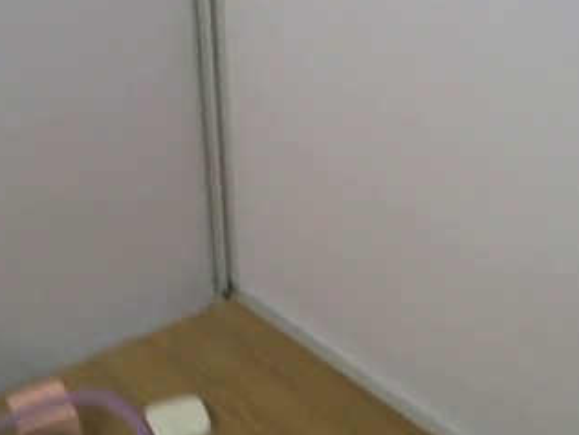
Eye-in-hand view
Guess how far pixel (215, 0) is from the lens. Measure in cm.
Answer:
Its depth is about 88.0 centimeters.
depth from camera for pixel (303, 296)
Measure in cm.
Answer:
Somewhere near 91.7 centimeters.
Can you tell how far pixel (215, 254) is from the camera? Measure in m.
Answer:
1.032 meters.
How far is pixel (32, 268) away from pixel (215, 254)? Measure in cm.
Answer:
~27.4 centimeters
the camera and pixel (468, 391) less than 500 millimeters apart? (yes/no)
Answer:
No
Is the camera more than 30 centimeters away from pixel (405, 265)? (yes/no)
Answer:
Yes
